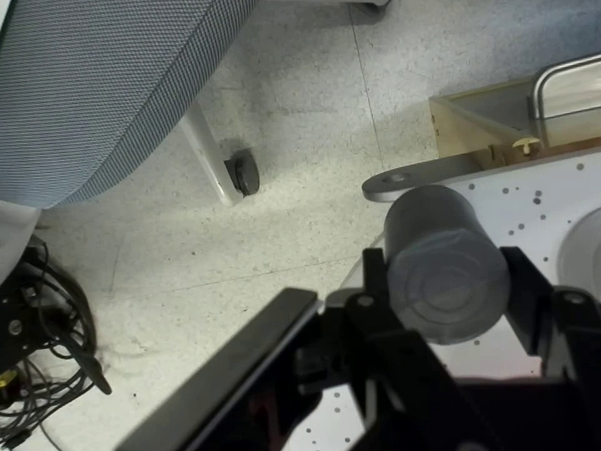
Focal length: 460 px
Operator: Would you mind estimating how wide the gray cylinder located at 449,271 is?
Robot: Just about 3.6 centimetres.
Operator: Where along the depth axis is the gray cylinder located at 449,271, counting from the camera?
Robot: Estimated at 14.5 centimetres.
